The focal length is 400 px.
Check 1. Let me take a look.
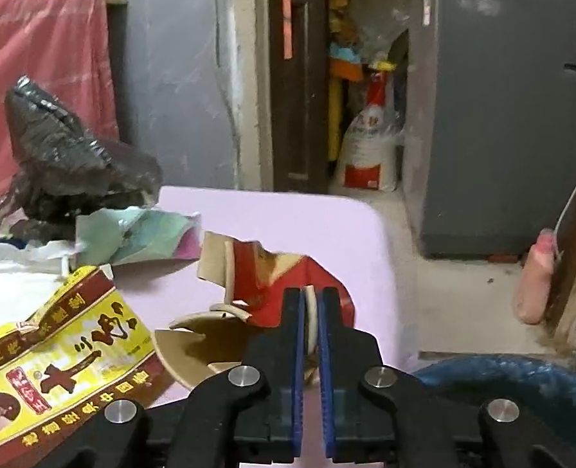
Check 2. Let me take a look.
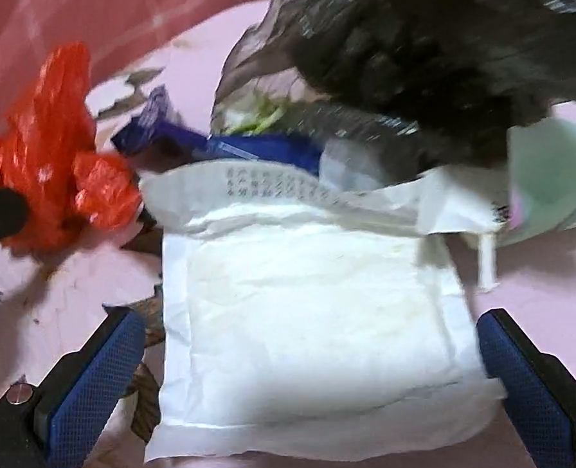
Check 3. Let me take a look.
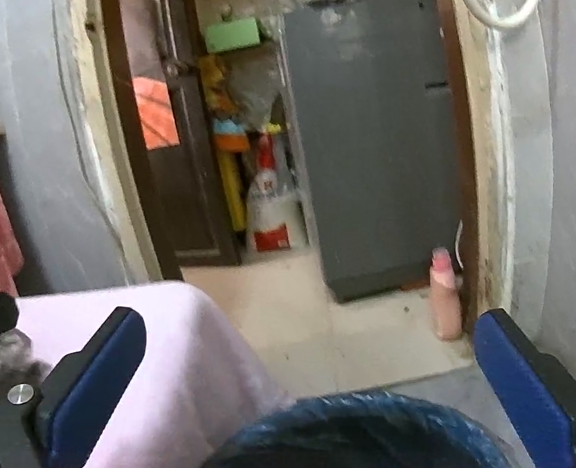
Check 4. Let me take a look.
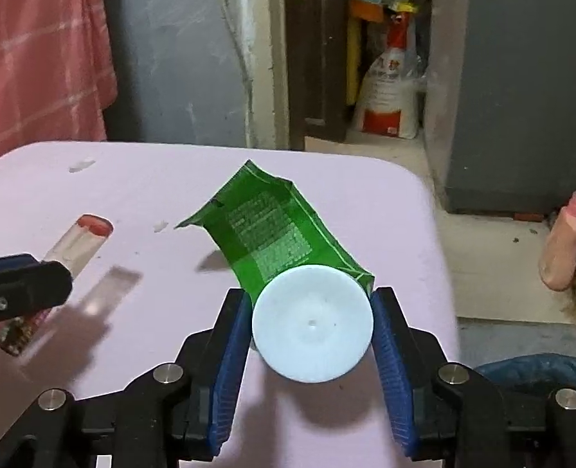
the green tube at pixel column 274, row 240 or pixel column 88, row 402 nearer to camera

pixel column 88, row 402

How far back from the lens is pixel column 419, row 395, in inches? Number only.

2.9

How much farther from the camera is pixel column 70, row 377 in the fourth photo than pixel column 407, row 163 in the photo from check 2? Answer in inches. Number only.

1.7

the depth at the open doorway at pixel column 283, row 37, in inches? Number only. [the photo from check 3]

35.3

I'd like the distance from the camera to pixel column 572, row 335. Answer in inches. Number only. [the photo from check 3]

24.0

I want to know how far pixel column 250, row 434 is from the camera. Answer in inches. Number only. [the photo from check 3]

13.4

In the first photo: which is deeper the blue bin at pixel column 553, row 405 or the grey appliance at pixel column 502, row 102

grey appliance

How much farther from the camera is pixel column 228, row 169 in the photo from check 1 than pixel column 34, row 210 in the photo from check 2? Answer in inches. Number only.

22.6

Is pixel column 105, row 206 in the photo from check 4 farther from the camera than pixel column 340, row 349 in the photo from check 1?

Yes.

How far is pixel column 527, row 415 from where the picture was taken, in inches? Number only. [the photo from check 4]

2.6

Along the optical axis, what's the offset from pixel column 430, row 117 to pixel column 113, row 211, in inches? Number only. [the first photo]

-27.4

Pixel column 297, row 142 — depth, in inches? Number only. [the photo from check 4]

28.4

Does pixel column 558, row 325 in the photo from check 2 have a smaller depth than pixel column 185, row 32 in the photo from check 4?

Yes.

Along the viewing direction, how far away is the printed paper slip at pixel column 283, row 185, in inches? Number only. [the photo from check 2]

4.4

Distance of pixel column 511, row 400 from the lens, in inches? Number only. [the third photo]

3.2

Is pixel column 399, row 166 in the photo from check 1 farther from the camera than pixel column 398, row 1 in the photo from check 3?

Yes.

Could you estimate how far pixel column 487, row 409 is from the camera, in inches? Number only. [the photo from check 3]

26.8

